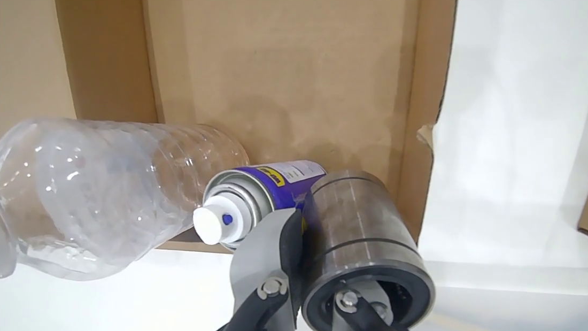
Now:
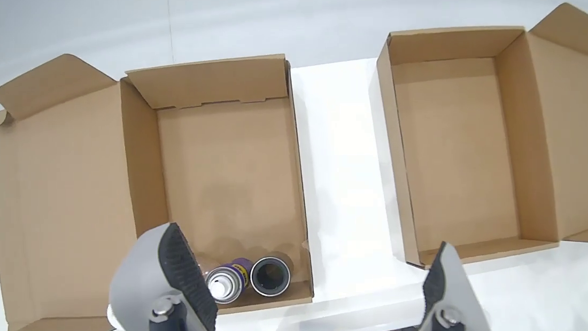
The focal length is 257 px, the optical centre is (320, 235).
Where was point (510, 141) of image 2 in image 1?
out of view
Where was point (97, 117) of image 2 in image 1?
out of view
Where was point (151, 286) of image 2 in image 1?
moved
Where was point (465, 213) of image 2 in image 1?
out of view
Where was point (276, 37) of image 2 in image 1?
out of view
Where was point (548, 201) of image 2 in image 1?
out of view
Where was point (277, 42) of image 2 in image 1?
out of view
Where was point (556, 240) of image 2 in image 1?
out of view
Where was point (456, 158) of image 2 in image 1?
out of view
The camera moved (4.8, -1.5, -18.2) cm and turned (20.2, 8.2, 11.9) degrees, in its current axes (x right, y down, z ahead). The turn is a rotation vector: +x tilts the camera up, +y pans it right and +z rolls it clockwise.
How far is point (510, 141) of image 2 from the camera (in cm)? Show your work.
Match in image 1: out of view, so can't triangulate
Depth ≈ 40.5 cm
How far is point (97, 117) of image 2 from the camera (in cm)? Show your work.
Match in image 1: out of view, so can't triangulate
Depth ≈ 31.8 cm
